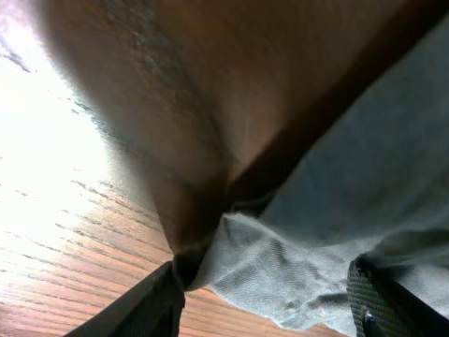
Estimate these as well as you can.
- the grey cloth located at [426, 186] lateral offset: 0.04 m right
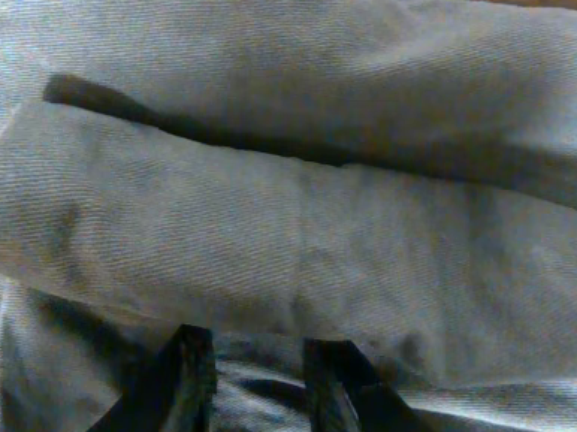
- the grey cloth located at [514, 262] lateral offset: 0.05 m right
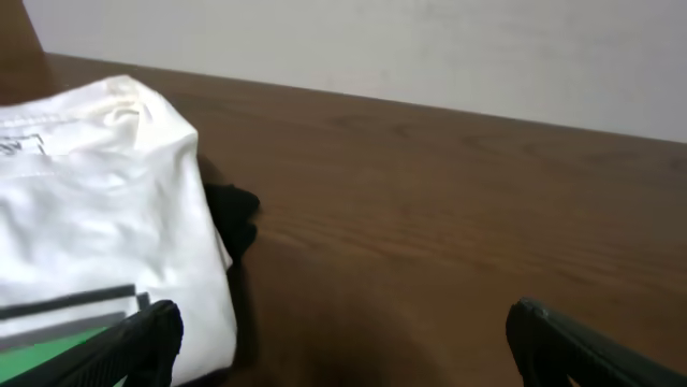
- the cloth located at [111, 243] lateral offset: 0.13 m left
